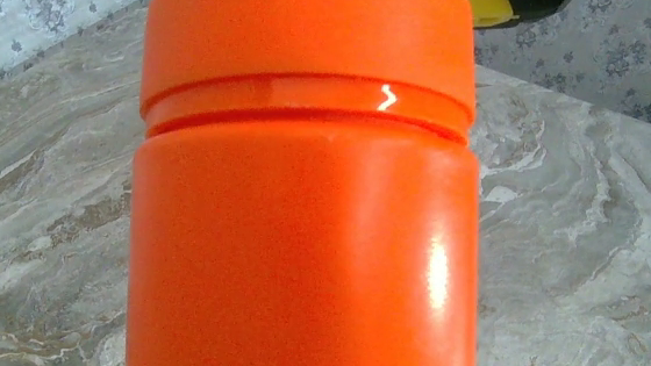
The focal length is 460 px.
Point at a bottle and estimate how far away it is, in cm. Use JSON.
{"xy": [300, 332], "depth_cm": 5.3}
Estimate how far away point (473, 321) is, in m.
0.065
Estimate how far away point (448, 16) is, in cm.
6.0
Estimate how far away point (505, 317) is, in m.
0.343
